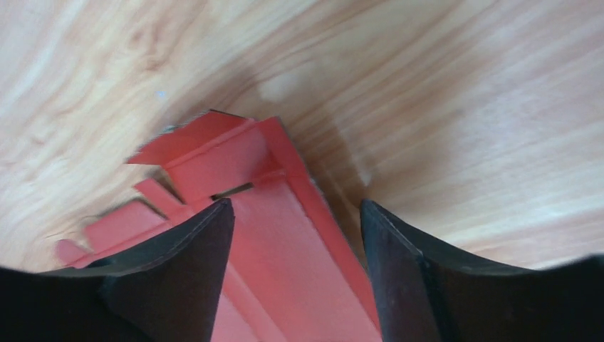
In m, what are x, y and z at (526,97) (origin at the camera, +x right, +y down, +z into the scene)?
(0.084, -0.026, 0.111)

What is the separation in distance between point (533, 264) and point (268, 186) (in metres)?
0.130

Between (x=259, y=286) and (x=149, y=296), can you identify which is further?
(x=259, y=286)

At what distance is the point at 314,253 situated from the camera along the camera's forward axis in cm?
17.1

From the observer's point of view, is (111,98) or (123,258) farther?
(111,98)

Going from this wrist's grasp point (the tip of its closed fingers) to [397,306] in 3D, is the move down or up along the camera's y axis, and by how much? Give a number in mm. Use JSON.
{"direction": "down", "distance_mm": 25}

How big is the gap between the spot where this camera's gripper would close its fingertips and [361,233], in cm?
4.3

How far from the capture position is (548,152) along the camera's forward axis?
0.117m

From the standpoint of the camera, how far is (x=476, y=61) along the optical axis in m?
0.112

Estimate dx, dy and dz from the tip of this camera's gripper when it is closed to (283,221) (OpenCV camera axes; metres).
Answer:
(-0.003, 0.010, 0.019)

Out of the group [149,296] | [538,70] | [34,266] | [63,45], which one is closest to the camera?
[149,296]

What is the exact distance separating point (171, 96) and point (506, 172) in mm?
162

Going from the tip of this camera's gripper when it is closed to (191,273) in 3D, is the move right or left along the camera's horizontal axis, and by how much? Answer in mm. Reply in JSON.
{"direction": "left", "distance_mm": 26}

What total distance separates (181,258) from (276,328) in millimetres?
156

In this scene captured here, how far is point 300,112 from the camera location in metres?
0.142

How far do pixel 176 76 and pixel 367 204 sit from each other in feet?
0.371

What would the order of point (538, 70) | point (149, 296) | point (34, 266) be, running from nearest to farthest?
point (149, 296) < point (538, 70) < point (34, 266)

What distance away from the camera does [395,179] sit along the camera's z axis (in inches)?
5.57

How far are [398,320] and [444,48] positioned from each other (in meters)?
0.096

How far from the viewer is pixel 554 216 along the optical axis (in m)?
0.127

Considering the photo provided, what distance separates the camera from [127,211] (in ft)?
0.676

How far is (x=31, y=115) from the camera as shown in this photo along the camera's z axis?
0.662 feet

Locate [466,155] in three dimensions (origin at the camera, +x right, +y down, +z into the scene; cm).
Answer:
(7.0, -0.6, 12.7)

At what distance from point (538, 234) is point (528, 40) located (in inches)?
3.22

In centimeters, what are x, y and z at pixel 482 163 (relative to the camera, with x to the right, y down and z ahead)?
(7.6, -0.2, 12.6)

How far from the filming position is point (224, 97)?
0.495 feet

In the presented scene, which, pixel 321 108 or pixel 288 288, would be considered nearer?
pixel 321 108
